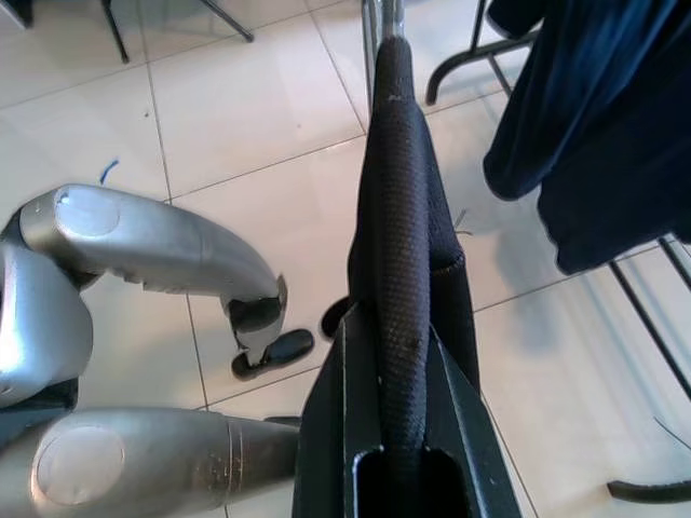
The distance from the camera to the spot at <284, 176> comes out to 1001 millimeters.
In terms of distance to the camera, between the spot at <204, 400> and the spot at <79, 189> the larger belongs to the spot at <204, 400>.
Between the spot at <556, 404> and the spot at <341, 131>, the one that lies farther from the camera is the spot at <341, 131>.
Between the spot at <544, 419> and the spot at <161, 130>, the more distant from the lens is the spot at <161, 130>.
